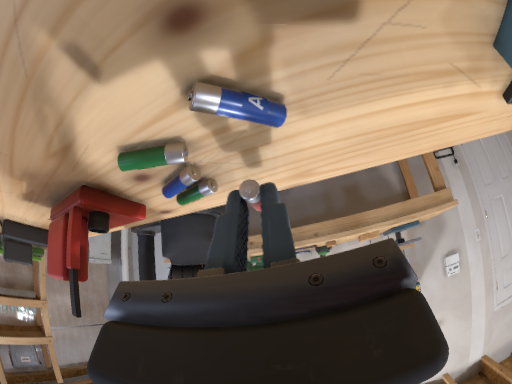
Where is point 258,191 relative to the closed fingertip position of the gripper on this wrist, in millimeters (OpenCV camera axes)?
(3, -5, -18)

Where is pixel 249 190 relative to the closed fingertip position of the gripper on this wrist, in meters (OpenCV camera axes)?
(-0.003, -0.005, -0.018)

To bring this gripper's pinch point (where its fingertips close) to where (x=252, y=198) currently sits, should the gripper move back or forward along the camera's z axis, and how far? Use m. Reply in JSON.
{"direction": "back", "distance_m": 0.018}

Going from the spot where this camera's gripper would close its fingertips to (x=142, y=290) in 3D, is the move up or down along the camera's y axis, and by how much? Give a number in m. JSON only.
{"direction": "down", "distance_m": 0.034}

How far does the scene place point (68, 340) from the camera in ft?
5.765

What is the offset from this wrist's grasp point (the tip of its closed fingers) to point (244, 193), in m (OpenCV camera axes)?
(-0.006, -0.003, -0.016)

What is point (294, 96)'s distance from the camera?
107 millimetres

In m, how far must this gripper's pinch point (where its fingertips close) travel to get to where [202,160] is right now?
0.050

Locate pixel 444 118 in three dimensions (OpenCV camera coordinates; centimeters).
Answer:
(16.2, -6.3, 12.6)

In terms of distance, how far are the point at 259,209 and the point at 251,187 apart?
4.0cm

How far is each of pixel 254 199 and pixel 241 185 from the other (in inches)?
0.49

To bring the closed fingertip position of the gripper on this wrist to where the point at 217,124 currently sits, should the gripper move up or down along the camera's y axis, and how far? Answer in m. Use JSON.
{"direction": "up", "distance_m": 0.045}

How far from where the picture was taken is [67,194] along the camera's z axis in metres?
0.175

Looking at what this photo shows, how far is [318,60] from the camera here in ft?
0.275

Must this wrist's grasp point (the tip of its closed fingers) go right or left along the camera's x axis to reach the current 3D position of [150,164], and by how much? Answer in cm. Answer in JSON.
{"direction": "left", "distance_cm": 6.8}

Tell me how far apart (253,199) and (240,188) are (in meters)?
0.011

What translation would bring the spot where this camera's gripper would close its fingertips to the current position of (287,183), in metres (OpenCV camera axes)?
(0.035, -0.013, 0.075)

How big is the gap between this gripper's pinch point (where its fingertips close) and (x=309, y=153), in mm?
60

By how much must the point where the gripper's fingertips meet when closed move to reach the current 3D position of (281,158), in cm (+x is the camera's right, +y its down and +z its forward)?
(2.2, -3.2, 1.9)

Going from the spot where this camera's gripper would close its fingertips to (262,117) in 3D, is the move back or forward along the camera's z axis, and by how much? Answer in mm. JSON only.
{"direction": "back", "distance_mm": 52}
